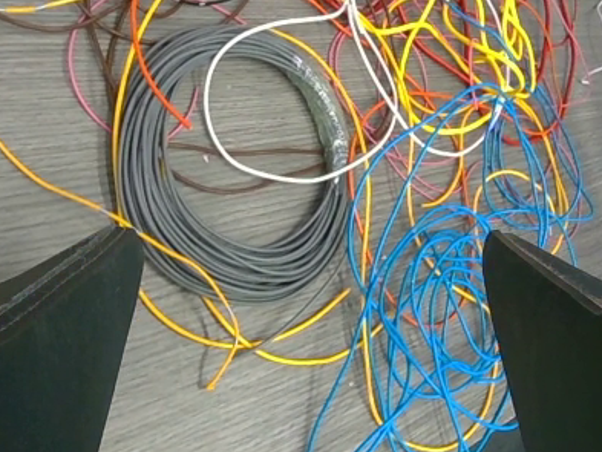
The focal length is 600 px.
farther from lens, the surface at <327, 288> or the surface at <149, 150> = surface at <327, 288>
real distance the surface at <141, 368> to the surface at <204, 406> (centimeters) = 3.1
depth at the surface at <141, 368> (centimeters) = 23.3
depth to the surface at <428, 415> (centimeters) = 31.3
